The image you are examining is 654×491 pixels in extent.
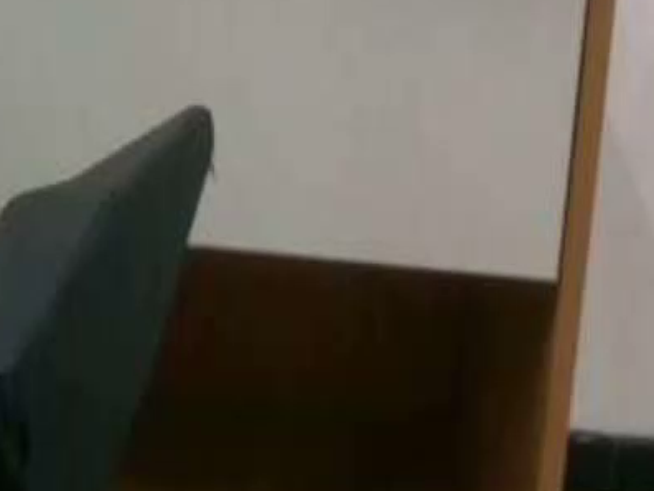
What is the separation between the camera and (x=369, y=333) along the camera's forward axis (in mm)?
723

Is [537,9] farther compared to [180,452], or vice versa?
[180,452]

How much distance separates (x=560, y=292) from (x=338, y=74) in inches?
5.35

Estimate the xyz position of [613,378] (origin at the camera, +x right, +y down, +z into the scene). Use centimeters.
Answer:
(27.5, 9.6, 75.9)

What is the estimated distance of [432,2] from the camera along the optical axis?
35.8 cm

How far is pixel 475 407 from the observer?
23.88 inches

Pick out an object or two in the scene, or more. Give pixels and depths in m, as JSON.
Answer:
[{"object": "table", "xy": [155, 22], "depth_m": 0.365}]

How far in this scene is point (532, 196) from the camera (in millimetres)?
379

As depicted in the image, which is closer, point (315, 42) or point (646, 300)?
point (315, 42)

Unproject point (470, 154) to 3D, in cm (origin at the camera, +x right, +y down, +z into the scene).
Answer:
(6.8, -3.2, 37.5)

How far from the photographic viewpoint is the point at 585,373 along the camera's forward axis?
75.8 centimetres

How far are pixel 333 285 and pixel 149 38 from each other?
370 millimetres

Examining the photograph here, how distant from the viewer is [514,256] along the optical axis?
1.269ft

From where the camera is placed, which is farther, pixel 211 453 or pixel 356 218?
pixel 211 453

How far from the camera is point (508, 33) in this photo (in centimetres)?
36.0

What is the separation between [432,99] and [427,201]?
3.7cm

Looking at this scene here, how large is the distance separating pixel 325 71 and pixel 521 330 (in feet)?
0.605

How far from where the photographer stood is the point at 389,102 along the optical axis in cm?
37.0
